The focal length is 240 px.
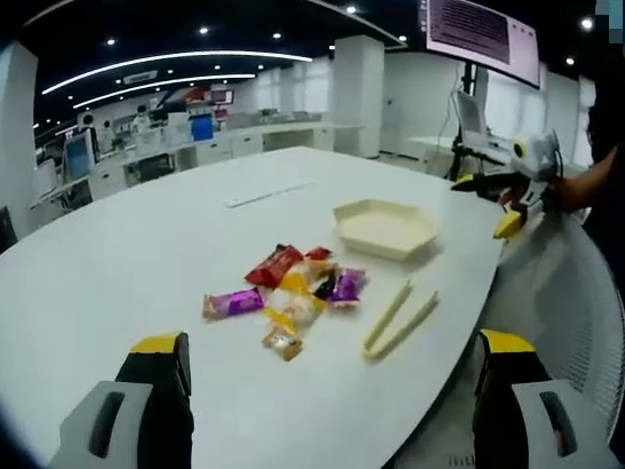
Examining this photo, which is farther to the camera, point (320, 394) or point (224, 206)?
point (224, 206)

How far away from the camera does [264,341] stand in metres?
0.248

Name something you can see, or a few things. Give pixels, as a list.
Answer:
- white table (115,270)

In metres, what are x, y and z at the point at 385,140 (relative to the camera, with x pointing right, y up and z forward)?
(1.565, 2.051, 4.795)

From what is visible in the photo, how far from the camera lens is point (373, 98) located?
3.950 meters

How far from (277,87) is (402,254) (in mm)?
7040

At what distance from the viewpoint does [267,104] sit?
6.104m

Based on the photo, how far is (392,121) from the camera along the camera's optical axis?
4.525m

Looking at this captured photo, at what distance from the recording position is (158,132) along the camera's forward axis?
5.979 ft

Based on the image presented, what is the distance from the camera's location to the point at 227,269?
374 millimetres

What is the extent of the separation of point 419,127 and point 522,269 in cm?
479.5

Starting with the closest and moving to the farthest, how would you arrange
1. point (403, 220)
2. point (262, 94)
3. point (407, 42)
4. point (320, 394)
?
point (320, 394) < point (403, 220) < point (407, 42) < point (262, 94)

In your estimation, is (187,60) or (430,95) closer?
(430,95)

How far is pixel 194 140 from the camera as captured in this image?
7.225ft

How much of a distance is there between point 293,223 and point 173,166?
3.105 meters

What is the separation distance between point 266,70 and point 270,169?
6.862 metres

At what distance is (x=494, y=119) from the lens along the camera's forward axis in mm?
3053

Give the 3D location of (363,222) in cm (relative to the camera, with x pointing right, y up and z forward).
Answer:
(10.9, 2.5, 50.3)
